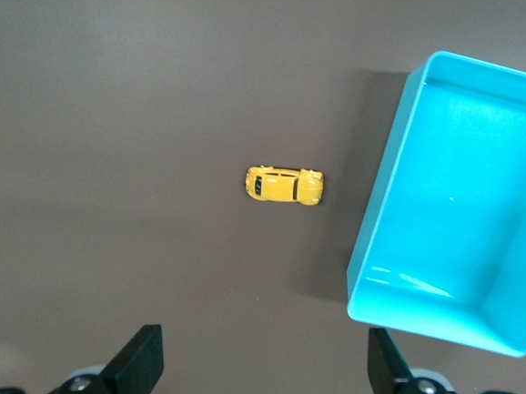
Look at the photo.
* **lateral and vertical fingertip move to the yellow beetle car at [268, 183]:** Left 1.7 cm; up 5.6 cm.
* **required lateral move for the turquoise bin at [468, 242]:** Right.
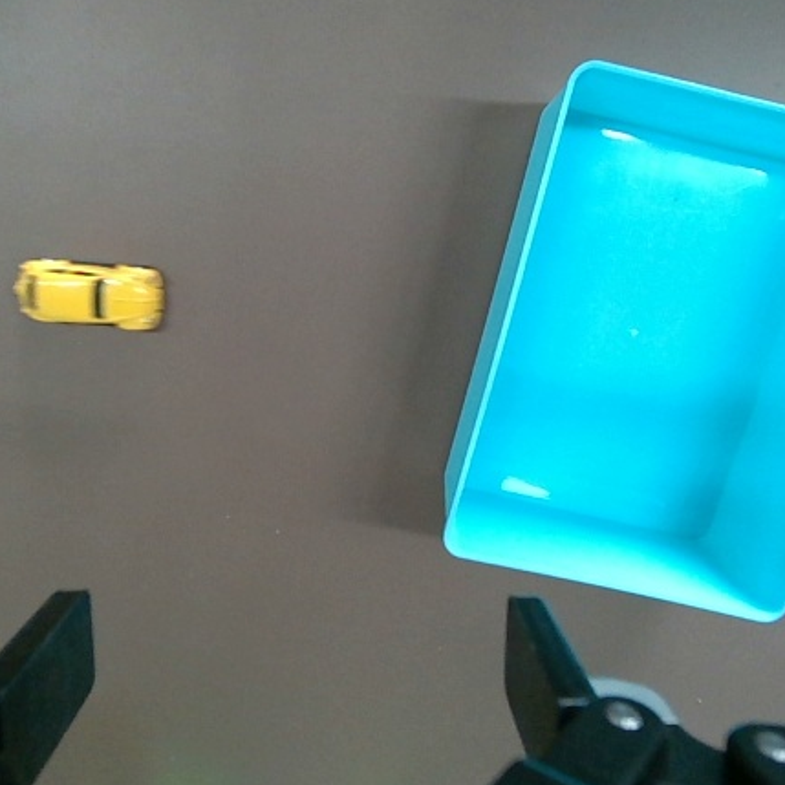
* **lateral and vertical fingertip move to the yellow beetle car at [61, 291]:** Left 19.1 cm; up 6.4 cm.
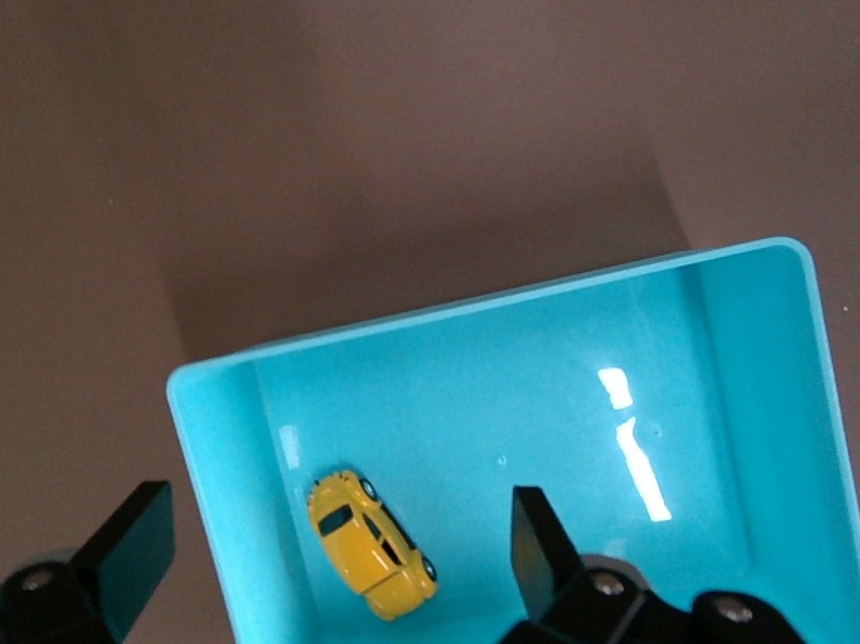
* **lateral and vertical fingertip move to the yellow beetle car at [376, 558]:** Right 0.7 cm; down 13.7 cm.
